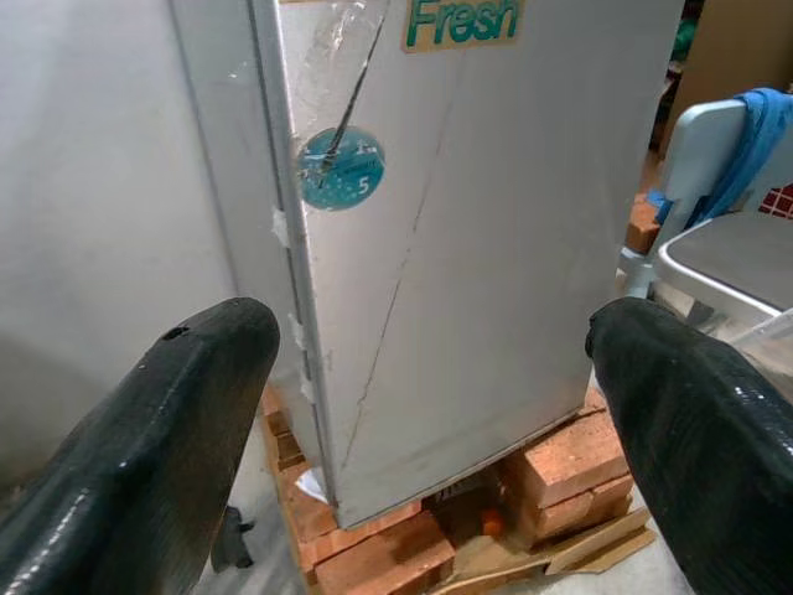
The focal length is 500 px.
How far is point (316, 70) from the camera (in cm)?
36.4
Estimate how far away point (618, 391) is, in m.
0.091
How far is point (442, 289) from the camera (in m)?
0.535
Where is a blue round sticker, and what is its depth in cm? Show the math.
Location: (340, 179)
Endpoints: (299, 174), (385, 162)
Size in pixels = √((385 − 299)² + (174 − 162)²) = 87 px
True size ≈ 7.4 cm
Distance from the camera = focal length × true size / size in pixels = 500 × 7.4 / 87 = 42.5 cm
